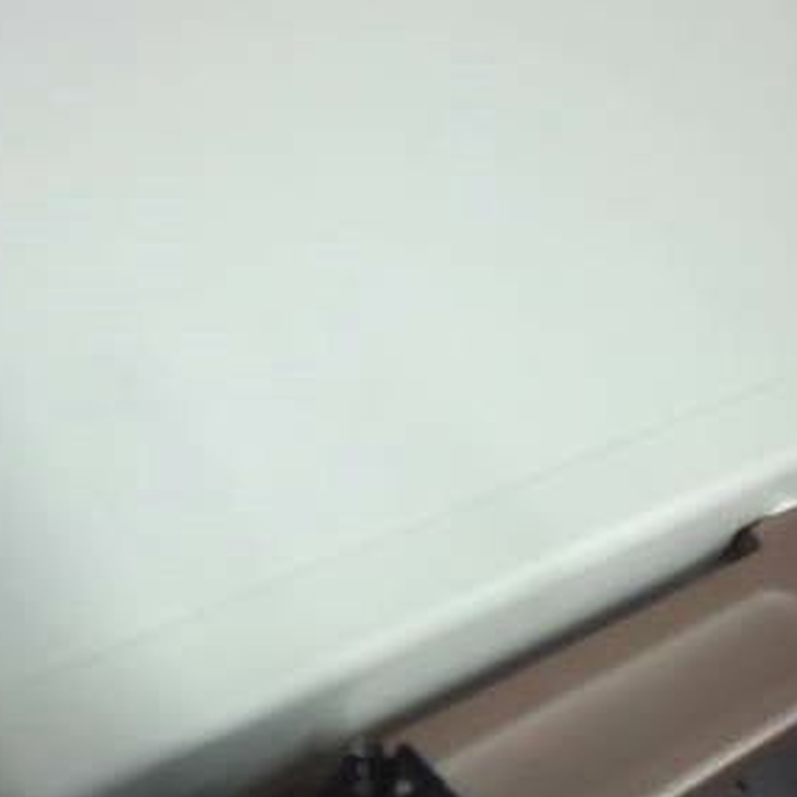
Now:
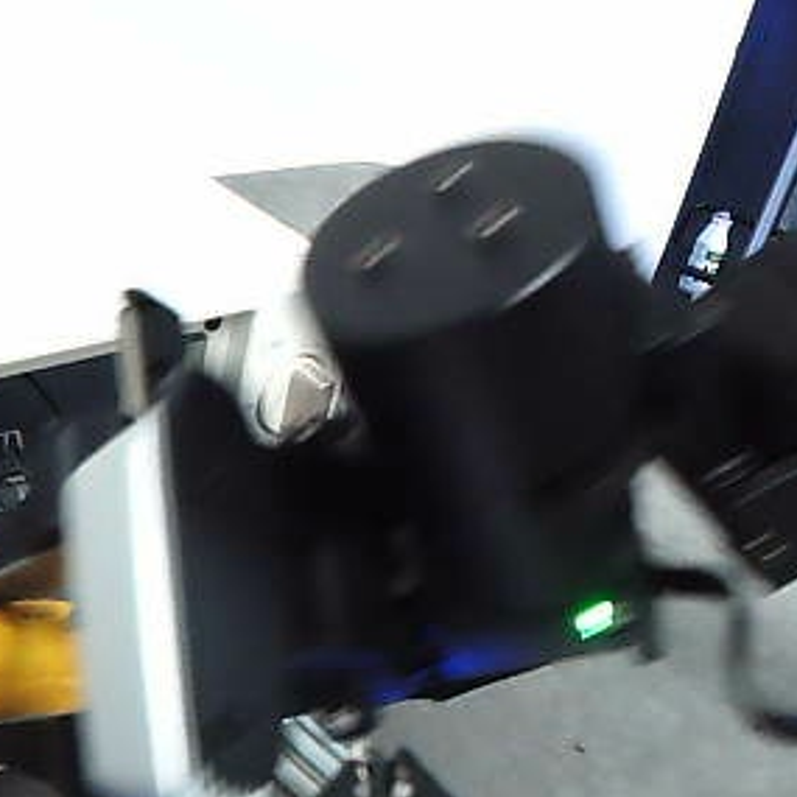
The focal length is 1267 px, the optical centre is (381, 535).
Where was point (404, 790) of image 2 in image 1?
on the gripper
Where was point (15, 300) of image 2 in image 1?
[670, 333]
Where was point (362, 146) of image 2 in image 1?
out of view
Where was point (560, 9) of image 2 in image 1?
out of view
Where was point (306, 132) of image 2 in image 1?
out of view
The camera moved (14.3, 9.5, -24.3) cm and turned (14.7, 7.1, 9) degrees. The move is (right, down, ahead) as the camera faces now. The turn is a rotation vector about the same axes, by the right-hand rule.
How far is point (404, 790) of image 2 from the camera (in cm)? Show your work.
In image 1: it moves with the camera, so can't triangulate
Estimated depth ≈ 11.8 cm
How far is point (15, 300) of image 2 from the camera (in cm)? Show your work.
In image 1: (670, 333)
Lens distortion: small
With the camera's turn undone = (670, 333) rotated by (-14.7, -7.1, -9) degrees = (497, 631)
Disparity in x = 497 - 15 = 482 px
Pixels from centre = 497 - 381 = 116 px
Depth = (focal length * move right - pixels from centre * move ahead) / disparity = (1267 * 14.3 - 116 * (-24.3)) / 482 = (18118.1 - (-2818.8)) / 482 = 20936.9 / 482 = 43.4 cm
